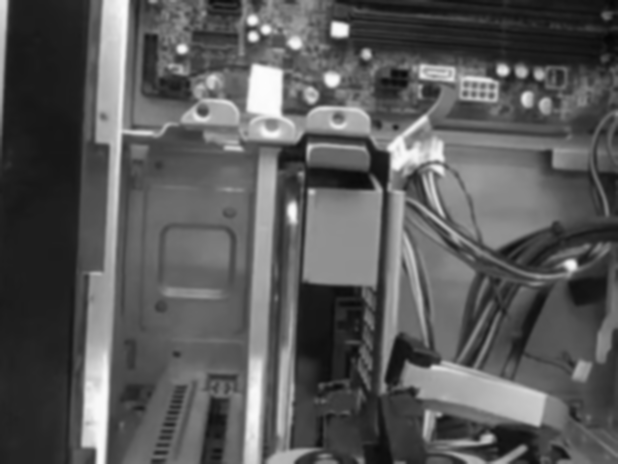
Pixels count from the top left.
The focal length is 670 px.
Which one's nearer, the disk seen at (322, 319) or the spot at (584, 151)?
The disk seen at (322, 319).
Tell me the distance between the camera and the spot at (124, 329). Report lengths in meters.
Roughly 0.341 m.
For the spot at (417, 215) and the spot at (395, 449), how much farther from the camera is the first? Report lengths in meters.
Roughly 0.197 m.
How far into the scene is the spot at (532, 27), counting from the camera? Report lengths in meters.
Roughly 0.324 m.
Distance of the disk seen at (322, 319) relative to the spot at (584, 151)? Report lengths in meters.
Roughly 0.216 m.
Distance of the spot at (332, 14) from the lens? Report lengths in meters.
Roughly 0.319 m.
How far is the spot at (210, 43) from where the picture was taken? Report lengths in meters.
Roughly 0.315 m.
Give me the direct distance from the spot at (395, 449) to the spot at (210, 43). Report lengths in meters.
Roughly 0.240 m.
